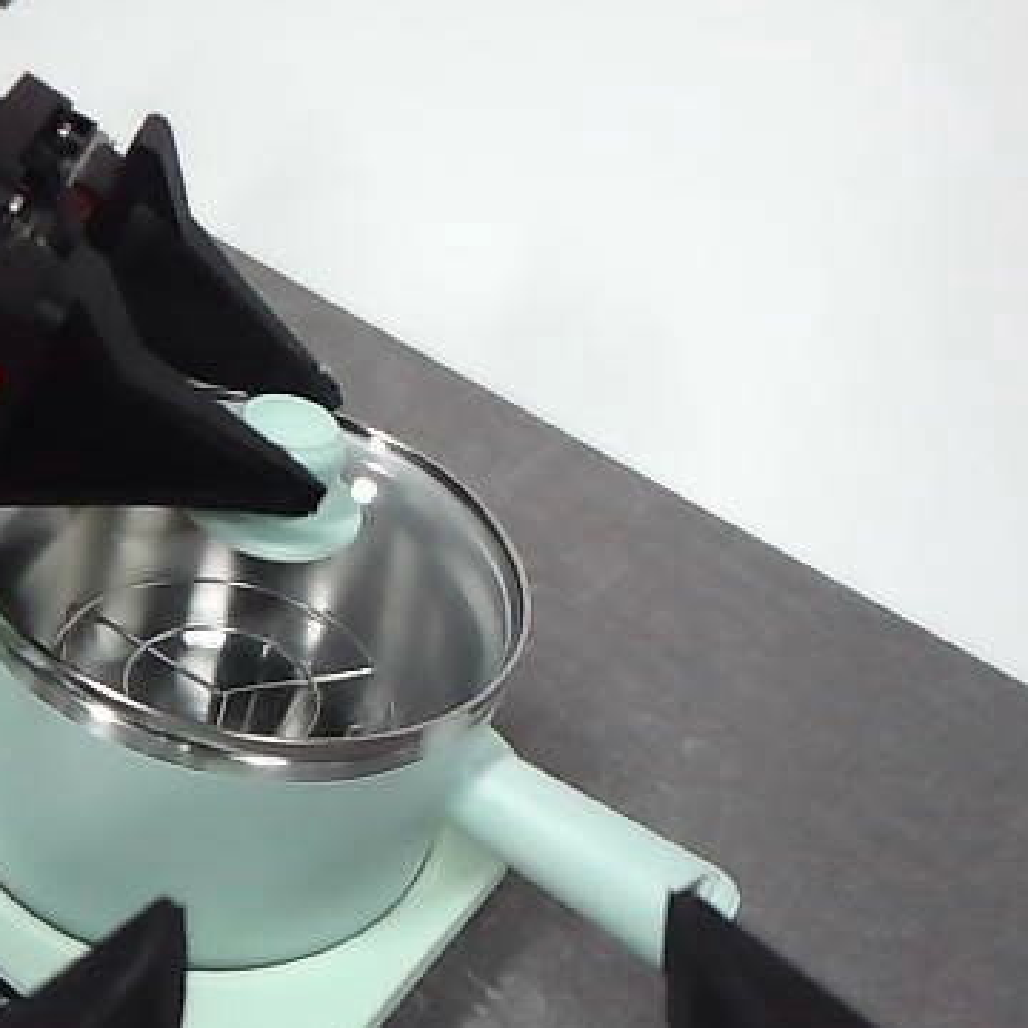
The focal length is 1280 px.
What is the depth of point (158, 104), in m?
0.831
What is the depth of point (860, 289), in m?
0.659
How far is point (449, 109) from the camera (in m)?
0.732
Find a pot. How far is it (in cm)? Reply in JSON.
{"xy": [301, 655], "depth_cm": 42.3}
